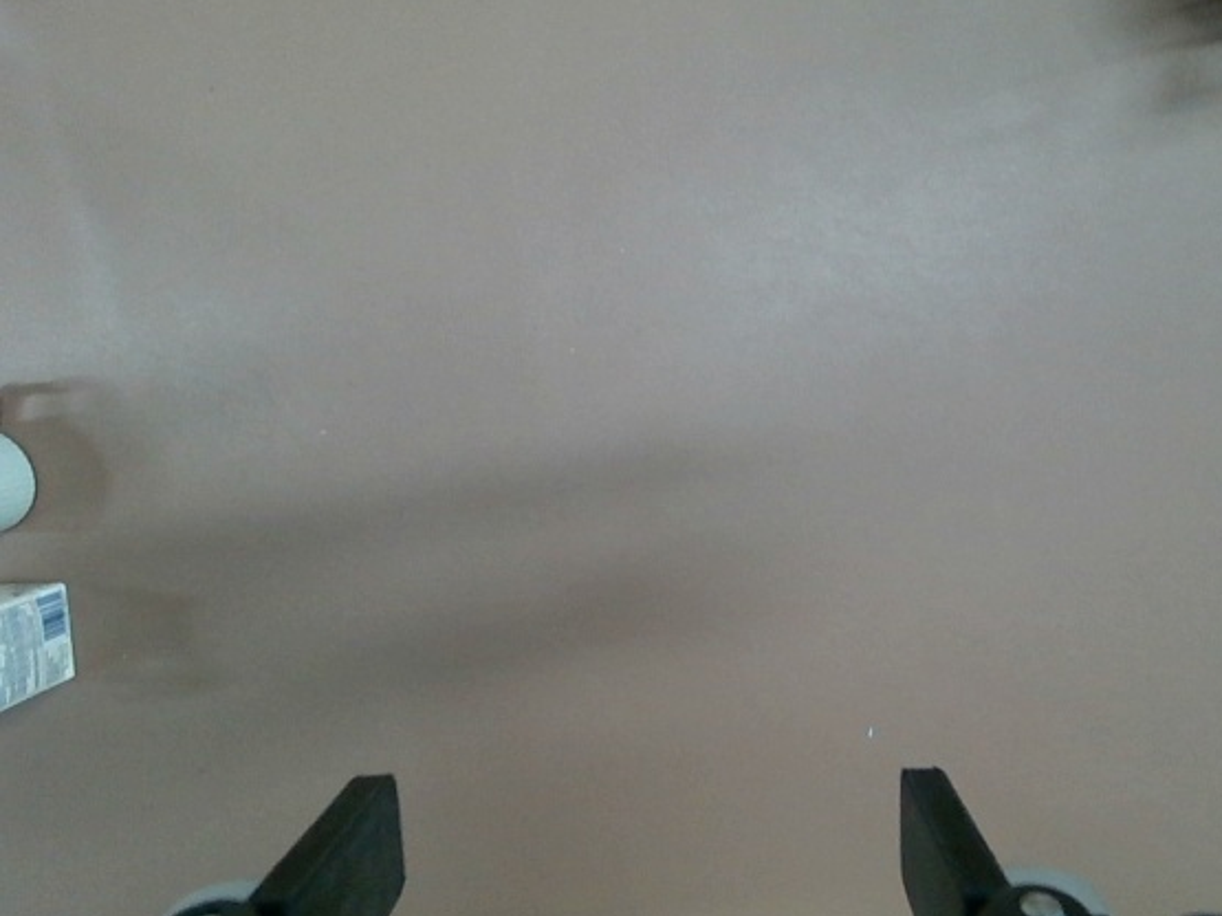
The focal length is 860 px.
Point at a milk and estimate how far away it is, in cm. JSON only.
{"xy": [34, 644], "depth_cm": 57.7}
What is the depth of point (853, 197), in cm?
55.3
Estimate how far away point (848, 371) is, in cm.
57.1
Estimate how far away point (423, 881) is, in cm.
64.0
